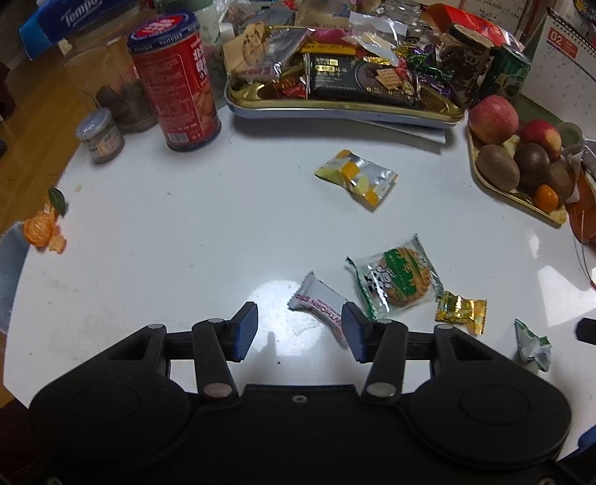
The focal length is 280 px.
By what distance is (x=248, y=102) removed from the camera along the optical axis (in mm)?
268

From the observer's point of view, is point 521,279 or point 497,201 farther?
point 497,201

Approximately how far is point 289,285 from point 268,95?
0.20 m

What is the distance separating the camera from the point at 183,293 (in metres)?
0.23

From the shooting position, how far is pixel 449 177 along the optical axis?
11.66 inches

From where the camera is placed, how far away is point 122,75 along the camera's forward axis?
0.24 metres

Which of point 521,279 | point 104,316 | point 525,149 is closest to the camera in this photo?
point 104,316

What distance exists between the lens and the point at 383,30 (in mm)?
288

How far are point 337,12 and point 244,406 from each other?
54.1 cm

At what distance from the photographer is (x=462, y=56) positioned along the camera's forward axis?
0.28 metres

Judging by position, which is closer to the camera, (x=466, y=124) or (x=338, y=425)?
(x=338, y=425)

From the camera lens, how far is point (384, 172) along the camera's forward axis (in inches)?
10.78

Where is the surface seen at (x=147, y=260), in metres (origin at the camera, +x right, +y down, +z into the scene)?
(-0.151, 0.018, 0.244)

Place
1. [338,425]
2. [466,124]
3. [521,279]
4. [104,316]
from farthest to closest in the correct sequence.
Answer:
[466,124]
[521,279]
[104,316]
[338,425]

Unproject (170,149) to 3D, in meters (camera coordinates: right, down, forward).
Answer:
(-0.162, -0.116, 0.305)

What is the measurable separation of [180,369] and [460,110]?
1.353 feet

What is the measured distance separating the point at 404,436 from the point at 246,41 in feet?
1.22

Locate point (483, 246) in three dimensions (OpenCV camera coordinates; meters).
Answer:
(0.201, 0.004, 0.259)

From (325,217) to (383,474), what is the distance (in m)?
0.24

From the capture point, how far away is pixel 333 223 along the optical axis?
0.870ft

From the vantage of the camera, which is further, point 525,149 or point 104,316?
point 525,149

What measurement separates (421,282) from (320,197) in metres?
0.13

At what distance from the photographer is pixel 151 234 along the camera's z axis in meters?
0.26
